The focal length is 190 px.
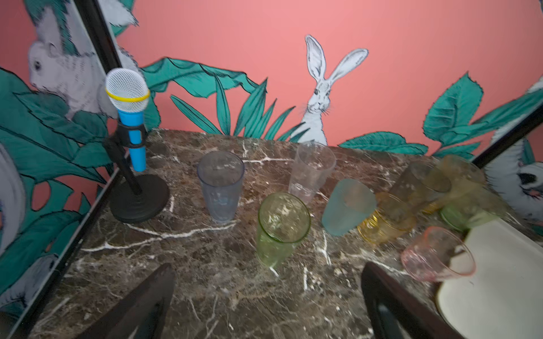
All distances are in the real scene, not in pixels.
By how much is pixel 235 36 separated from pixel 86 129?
0.38 m

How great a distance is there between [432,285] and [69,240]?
756 millimetres

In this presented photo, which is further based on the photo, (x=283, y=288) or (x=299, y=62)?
(x=299, y=62)

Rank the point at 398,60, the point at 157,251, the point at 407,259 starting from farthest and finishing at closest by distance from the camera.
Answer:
1. the point at 398,60
2. the point at 407,259
3. the point at 157,251

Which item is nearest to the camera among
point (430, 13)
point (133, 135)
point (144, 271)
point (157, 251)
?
point (133, 135)

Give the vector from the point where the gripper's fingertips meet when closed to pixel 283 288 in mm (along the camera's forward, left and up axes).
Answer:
(256, -30, -165)

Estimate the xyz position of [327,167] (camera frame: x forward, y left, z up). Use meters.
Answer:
(0.411, -0.130, -0.006)

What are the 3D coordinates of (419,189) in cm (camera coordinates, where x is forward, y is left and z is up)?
(39.7, -31.9, -4.9)

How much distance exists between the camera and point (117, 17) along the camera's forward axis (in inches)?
16.04

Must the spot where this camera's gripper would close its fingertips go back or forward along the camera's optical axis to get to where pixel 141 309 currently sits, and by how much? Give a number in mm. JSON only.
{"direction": "back", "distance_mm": 23}

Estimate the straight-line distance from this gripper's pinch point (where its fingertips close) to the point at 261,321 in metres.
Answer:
0.29

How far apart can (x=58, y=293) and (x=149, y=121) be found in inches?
16.61

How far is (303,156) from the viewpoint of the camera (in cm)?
42.3

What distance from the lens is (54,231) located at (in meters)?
0.36

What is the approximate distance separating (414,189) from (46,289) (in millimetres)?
727

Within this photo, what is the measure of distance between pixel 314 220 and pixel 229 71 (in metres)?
0.41

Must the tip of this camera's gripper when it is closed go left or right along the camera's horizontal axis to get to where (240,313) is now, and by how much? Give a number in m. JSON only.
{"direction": "left", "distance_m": 0.044}

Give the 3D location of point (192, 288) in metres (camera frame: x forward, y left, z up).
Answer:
(0.333, 0.129, -0.203)

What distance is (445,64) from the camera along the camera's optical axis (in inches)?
19.74

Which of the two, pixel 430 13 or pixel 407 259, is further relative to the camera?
pixel 430 13

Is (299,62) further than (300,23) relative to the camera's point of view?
Yes

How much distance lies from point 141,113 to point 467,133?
0.95m

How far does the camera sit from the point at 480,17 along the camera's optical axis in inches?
17.07

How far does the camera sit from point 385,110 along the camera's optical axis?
0.59 m

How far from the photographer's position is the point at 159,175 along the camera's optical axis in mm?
476

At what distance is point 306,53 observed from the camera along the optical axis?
474 millimetres

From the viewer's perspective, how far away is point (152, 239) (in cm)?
37.6
